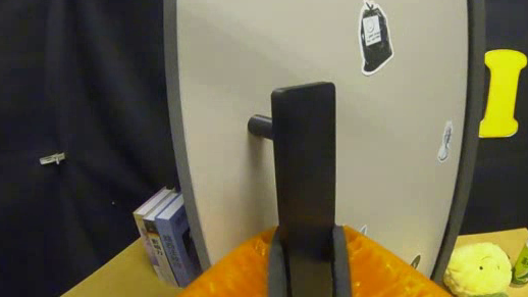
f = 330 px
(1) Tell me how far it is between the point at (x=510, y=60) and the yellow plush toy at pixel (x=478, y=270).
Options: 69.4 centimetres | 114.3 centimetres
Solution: 69.4 centimetres
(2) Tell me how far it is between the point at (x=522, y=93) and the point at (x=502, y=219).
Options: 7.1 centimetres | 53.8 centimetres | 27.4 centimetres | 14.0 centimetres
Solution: 53.8 centimetres
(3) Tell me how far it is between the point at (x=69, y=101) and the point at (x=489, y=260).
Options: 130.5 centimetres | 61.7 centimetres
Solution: 130.5 centimetres
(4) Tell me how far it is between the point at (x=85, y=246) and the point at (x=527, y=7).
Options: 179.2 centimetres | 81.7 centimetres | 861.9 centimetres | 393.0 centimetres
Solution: 179.2 centimetres
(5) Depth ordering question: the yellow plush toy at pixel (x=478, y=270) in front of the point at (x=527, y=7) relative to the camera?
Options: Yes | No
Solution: Yes
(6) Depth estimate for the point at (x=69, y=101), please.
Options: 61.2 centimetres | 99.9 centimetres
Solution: 99.9 centimetres
